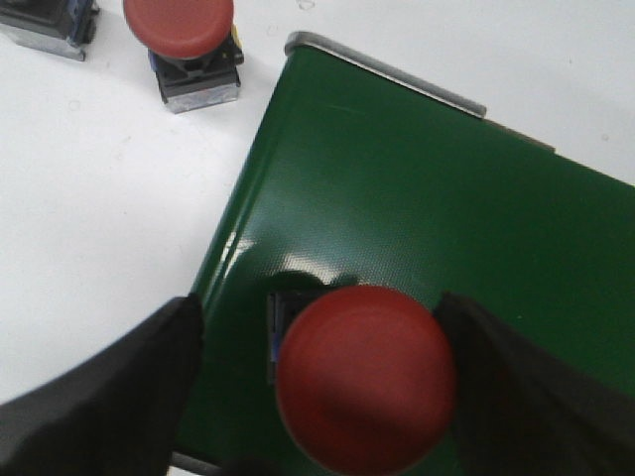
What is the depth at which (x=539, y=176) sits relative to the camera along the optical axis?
19.2cm

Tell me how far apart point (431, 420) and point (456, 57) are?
22.1 cm

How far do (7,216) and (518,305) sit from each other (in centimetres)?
22.8

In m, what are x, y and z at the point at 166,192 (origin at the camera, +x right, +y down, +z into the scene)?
(-0.075, -0.011, 0.240)

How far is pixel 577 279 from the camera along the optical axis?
190 millimetres

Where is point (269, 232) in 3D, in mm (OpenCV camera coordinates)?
(-18, 6, 176)

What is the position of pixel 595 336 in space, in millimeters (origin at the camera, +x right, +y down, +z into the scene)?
(107, 46, 189)

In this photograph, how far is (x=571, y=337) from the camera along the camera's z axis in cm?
18.8

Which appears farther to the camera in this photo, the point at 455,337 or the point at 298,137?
the point at 298,137

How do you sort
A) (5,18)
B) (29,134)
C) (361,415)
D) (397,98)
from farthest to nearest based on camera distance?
(29,134) > (5,18) > (397,98) > (361,415)

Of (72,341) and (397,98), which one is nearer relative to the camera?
(397,98)

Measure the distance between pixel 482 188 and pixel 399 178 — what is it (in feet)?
0.109

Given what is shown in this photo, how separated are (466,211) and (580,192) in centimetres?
4.8

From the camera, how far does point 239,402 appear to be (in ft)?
0.551

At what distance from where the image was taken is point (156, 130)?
24.2 centimetres

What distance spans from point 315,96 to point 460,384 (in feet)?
0.381

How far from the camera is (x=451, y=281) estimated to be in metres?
0.183

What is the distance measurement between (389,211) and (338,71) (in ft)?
0.185

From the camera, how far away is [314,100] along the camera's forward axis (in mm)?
183

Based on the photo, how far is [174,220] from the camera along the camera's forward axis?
23.9 cm

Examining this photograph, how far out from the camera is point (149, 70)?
0.805 ft

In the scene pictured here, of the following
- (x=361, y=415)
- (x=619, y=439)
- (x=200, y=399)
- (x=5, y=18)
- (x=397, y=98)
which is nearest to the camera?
(x=619, y=439)

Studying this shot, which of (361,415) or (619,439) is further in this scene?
(361,415)
